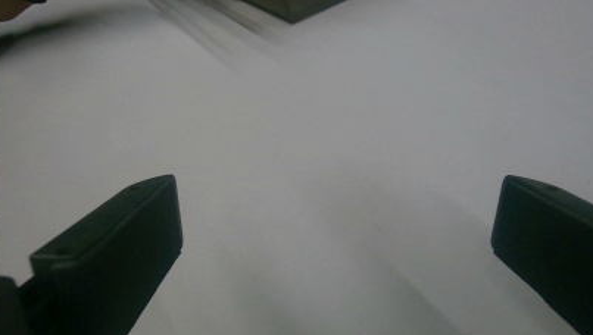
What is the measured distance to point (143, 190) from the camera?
0.080 metres

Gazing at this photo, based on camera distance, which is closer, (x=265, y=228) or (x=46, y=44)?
(x=265, y=228)

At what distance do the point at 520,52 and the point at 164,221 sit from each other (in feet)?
0.809

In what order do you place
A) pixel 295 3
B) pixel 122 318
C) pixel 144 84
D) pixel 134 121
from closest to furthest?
pixel 122 318 < pixel 134 121 < pixel 144 84 < pixel 295 3

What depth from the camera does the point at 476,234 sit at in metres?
0.131

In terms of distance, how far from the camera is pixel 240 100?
0.219 meters

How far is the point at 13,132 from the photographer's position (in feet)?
0.763

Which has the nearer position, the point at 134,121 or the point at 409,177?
the point at 409,177

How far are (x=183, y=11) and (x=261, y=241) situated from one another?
1.016ft

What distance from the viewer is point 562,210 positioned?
0.066 metres

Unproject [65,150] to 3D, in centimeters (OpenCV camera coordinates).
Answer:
(-15.1, -1.1, 21.0)

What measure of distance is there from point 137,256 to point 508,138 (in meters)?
0.175

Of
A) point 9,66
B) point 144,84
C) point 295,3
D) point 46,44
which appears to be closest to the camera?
point 144,84

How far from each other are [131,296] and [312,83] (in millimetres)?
182

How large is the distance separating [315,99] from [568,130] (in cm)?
13.9

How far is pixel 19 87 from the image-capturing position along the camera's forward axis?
0.279 m

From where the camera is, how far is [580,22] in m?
0.227

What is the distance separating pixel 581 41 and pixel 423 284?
0.215 m

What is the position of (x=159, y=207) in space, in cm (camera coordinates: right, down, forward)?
(-3.3, 1.0, 7.9)

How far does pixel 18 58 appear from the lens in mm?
321

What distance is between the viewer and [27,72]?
0.296m

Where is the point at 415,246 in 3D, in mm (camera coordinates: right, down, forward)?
(49, 33, 132)

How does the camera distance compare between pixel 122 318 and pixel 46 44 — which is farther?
pixel 46 44
